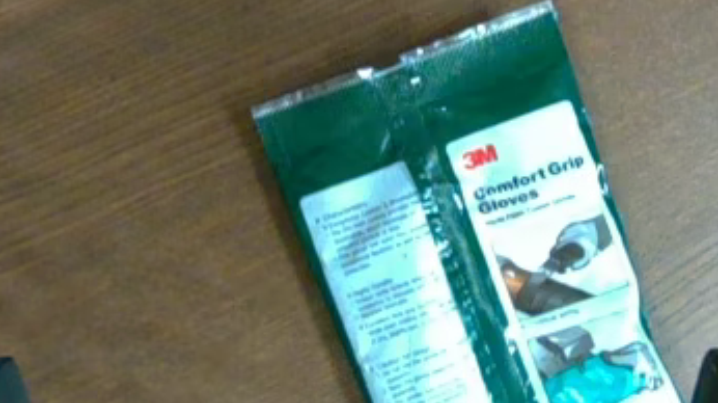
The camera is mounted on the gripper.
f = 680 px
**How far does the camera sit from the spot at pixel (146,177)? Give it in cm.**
31.0 cm.

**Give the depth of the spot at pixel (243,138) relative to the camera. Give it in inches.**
12.3 in.

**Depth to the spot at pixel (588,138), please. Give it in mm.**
298 mm.

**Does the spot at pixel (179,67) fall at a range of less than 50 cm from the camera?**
Yes.

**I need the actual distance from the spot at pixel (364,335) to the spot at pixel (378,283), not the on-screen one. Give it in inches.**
1.0 in.

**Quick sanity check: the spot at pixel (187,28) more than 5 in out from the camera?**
Yes.

